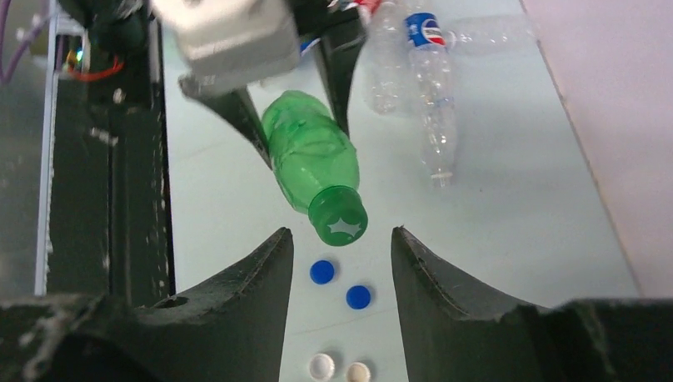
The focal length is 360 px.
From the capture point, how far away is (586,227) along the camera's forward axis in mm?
607

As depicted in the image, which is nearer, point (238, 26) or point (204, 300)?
point (204, 300)

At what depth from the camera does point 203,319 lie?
61mm

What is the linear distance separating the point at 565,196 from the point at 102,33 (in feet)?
2.42

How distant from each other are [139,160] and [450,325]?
18.68 inches

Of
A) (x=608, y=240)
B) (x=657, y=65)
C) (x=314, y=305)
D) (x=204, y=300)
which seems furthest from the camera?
(x=608, y=240)

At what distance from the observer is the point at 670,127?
54.1 centimetres

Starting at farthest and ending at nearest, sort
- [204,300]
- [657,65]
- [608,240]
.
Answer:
[608,240], [657,65], [204,300]

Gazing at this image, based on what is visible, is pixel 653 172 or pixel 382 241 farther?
pixel 653 172

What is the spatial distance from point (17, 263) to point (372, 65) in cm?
53.0

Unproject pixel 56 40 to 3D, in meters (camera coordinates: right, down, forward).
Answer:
(-0.370, -0.198, 0.475)

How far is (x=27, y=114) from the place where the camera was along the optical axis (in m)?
0.43

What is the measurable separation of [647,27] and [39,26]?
890 millimetres

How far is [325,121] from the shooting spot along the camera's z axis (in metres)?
0.24

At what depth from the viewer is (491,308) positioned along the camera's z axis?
0.07 meters

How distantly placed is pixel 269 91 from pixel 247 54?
41.3 cm

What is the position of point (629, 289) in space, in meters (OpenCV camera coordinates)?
(0.496, 0.167, 0.591)

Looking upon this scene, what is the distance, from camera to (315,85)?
0.55m

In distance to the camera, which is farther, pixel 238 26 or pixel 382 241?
pixel 382 241

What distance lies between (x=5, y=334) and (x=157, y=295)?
1.394ft

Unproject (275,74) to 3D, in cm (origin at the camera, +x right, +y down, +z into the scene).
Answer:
(-2.5, -4.7, 14.7)

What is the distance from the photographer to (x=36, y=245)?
39.3 cm

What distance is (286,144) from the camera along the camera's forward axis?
0.23 meters
